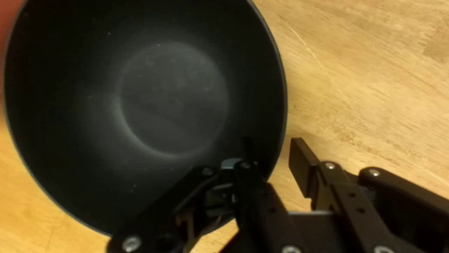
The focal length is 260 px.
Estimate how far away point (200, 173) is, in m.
0.118
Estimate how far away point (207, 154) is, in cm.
21.0
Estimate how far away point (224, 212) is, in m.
0.122
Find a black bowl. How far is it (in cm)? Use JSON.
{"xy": [172, 98], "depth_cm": 21.0}
